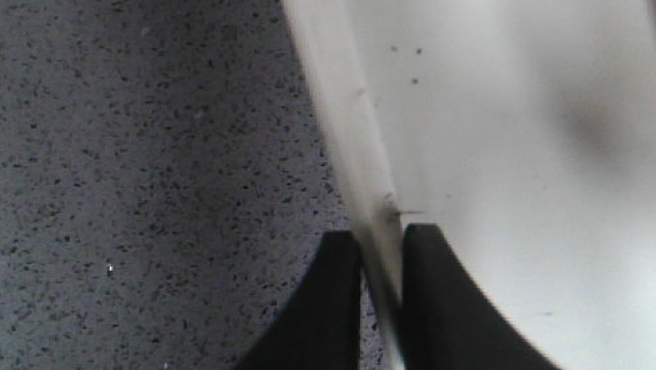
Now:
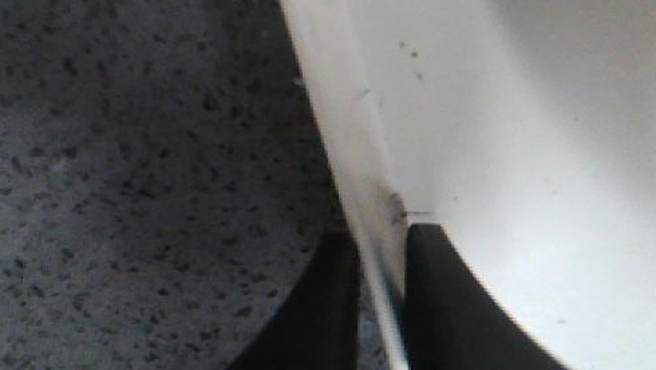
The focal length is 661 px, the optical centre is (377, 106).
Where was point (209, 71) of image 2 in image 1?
[277, 70]
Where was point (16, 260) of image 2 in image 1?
[165, 169]
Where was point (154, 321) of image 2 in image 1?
[236, 205]
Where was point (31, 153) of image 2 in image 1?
[182, 109]
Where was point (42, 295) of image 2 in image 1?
[176, 189]
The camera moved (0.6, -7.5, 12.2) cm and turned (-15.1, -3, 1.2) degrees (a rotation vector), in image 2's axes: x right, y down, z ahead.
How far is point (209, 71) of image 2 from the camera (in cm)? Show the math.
In image 1: (277, 70)
Lens distortion: small
Corrected for the turn = (277, 70) rotated by (15.1, 3, -1.2) degrees = (306, -109)
Shift in y = -109 − 71 = -180 px
Pixels from centre = -109 − 106 = -215 px
Depth = (focal length × move down − pixels from centre × move ahead) ÷ shift = (661 × (-7.5) − (-215) × 12.2) ÷ (-180) = (-4957.5 − (-2623)) ÷ (-180) = -2334.5 ÷ (-180) = 13.0 cm
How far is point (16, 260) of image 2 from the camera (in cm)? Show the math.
In image 1: (165, 169)
Lens distortion: small
Corrected for the turn = (165, 169) rotated by (15.1, 3, -1.2) degrees = (201, -2)
Shift in y = -2 − 260 = -262 px
Pixels from centre = -2 − 106 = -108 px
Depth = (focal length × move down − pixels from centre × move ahead) ÷ shift = (661 × (-7.5) − (-108) × 12.2) ÷ (-262) = (-4957.5 − (-1317.6)) ÷ (-262) = -3639.9 ÷ (-262) = 13.9 cm
